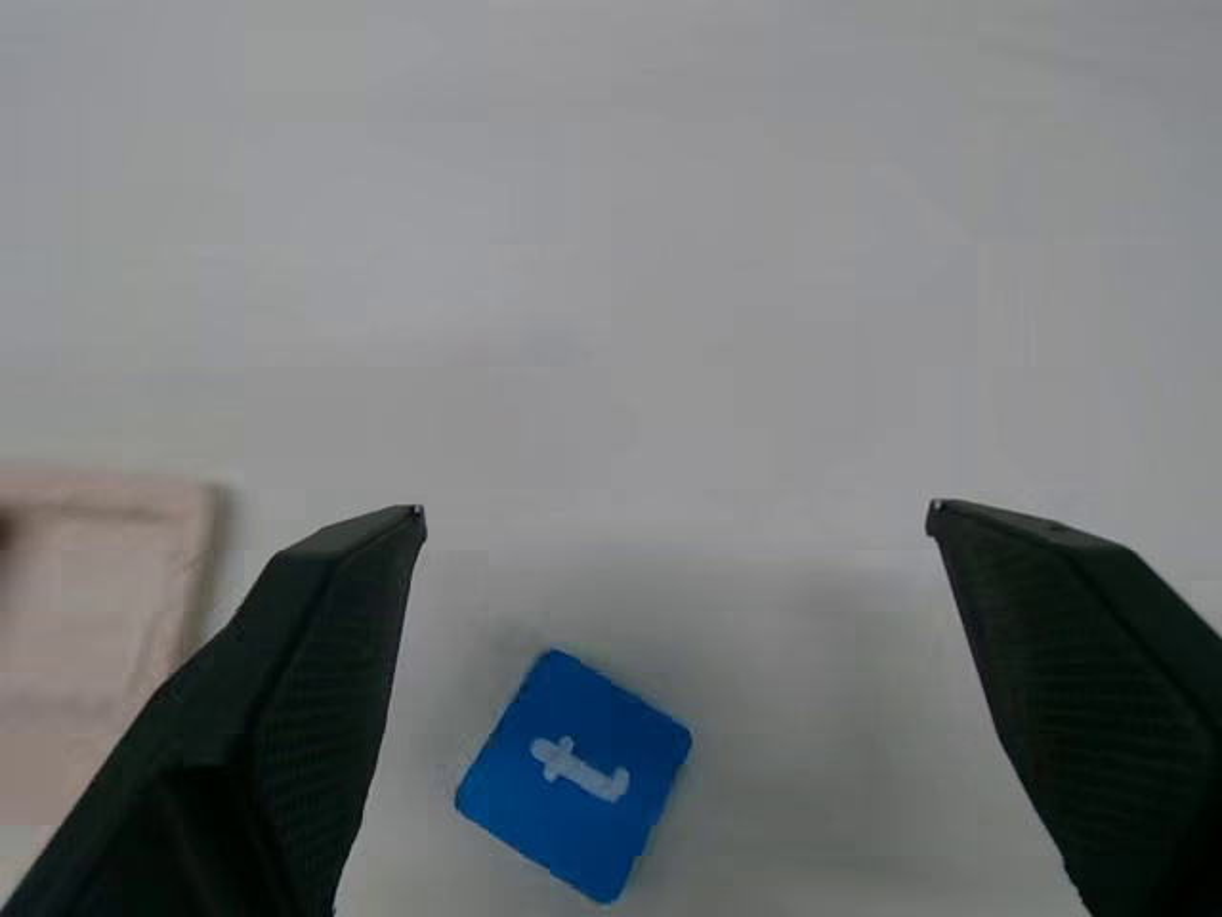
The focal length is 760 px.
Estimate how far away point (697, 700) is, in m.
0.136
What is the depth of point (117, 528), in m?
0.143
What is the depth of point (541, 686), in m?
0.129
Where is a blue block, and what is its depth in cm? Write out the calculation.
Location: (575, 772)
Edge pixels: (529, 857), (629, 694)
Size in pixels = √((629 - 529)² + (857 - 694)²) = 191 px
Actual size ≈ 3.0 cm
Distance from the camera = focal length × actual size / size in pixels = 760 × 3.0 / 191 = 11.9 cm
